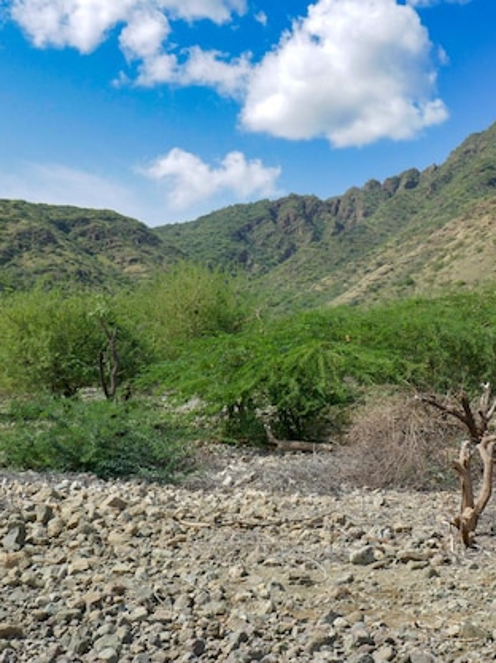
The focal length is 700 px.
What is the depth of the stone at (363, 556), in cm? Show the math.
Edge pixels: (348, 560), (376, 552)
Actual size ≈ 25.9 cm
Size in the image = √((376 - 348)² + (560 - 552)²) = 29 px
Distance = focal length · actual size / size in the image = 700 · 25.9 / 29 = 625.2 cm
